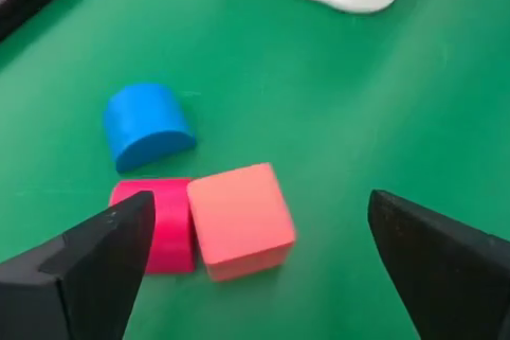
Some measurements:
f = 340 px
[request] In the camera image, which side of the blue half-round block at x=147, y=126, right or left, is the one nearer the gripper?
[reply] right
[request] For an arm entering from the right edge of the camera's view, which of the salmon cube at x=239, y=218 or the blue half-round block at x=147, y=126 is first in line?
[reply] the salmon cube
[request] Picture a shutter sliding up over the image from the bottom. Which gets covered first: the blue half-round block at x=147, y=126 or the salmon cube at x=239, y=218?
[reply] the salmon cube
